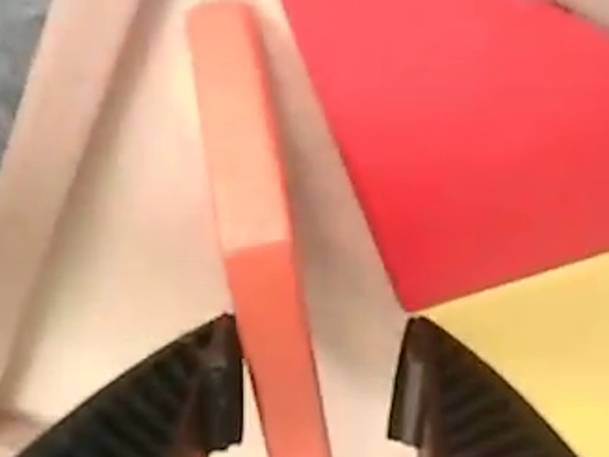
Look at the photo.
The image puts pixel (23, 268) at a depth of 0.129 m.
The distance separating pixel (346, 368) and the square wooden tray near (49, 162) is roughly 0.059 m.
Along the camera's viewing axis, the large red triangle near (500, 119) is 0.113 m out.
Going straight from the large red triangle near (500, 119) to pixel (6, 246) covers 0.075 m.
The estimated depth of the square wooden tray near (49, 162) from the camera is 0.120 m.
